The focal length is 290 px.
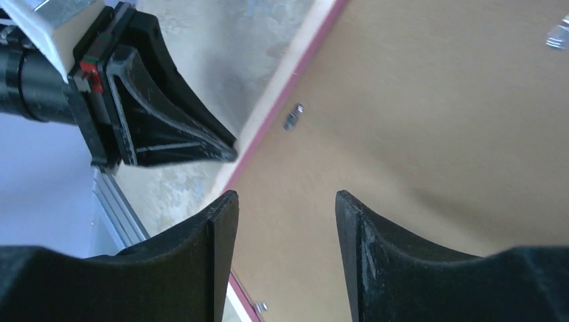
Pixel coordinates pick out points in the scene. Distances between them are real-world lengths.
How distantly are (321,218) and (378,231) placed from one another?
0.458 ft

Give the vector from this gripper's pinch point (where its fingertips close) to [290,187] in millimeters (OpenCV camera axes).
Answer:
(2, 3, 97)

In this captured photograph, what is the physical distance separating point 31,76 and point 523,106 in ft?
0.897

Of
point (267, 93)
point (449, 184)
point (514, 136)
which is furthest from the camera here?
point (267, 93)

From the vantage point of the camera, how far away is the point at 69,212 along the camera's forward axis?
0.561 meters

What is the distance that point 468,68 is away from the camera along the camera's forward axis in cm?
15.6

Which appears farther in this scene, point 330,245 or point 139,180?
point 139,180

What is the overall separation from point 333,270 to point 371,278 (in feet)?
0.491

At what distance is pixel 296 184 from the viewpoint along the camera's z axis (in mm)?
243

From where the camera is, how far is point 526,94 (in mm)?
142

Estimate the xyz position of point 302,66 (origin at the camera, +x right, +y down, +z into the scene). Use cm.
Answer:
(1.0, -7.7, 22.6)

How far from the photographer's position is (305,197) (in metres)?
0.237

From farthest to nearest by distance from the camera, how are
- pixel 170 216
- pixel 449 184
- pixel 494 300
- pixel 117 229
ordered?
1. pixel 117 229
2. pixel 170 216
3. pixel 449 184
4. pixel 494 300

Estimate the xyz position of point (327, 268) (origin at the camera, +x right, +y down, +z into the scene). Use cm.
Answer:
(3.0, 8.1, 23.0)

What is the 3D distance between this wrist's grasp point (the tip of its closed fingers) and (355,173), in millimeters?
75

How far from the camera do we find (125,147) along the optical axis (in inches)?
8.29

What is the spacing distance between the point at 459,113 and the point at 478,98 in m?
0.012

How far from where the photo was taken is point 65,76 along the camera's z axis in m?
0.153

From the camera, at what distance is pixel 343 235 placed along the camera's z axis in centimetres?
13.0

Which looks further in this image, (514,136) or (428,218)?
(428,218)

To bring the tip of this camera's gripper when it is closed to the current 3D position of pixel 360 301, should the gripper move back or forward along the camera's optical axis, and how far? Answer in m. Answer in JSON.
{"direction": "back", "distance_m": 0.050}

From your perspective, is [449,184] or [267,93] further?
[267,93]

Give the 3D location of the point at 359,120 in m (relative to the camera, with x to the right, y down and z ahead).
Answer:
(0.048, -0.031, 0.200)

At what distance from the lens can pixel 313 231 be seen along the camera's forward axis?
23.5 cm

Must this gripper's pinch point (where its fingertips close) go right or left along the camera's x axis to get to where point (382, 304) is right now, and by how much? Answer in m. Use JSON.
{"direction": "right", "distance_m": 0.026}

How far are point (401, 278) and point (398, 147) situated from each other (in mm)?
135

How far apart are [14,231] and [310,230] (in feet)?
1.889
